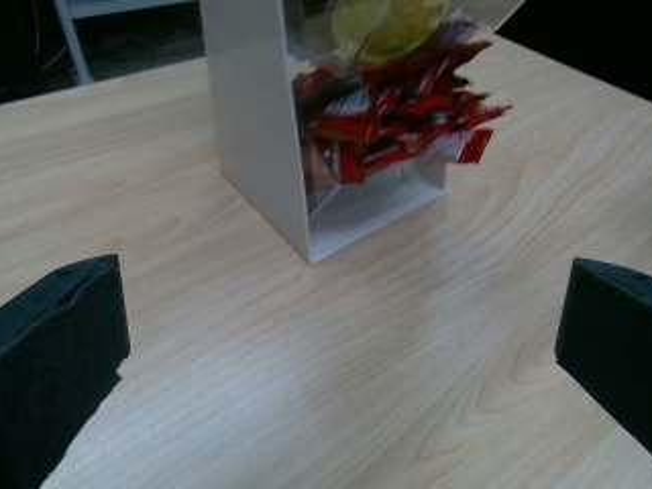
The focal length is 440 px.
What distance is there between the spot at pixel (549, 263) and the spot at pixel (341, 51) in inches? Format: JSON
Answer: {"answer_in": 8.5}
Which has the lower depth value, the spot at pixel (549, 263) or the spot at pixel (243, 19)? Format: JSON
Answer: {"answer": "spot at pixel (243, 19)"}
need distance the spot at pixel (227, 418) to the spot at pixel (243, 19)
I need it in inches. Format: JSON
Answer: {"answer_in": 8.5}
